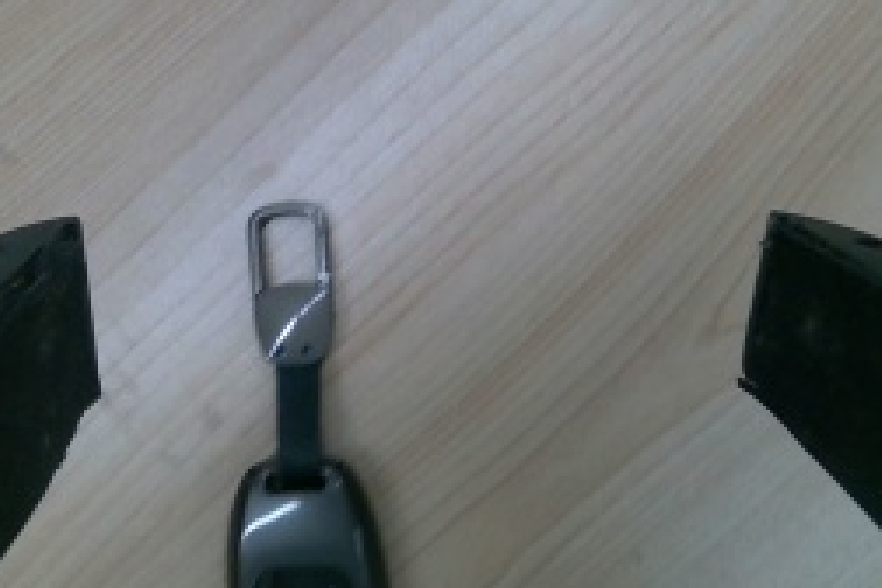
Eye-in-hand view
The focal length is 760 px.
Were the key fob exchanged with an item placed at the very middle of the picture, in which direction, right or left, would the key fob be carried?

Right.

Where should a robot be, right or left of the key fob, to push it away from the side edge of the picture it's nearest?

Left.

If you swept your eyes down from the top edge of the picture, which of the silver clip or the key fob would you come to first?

The silver clip.

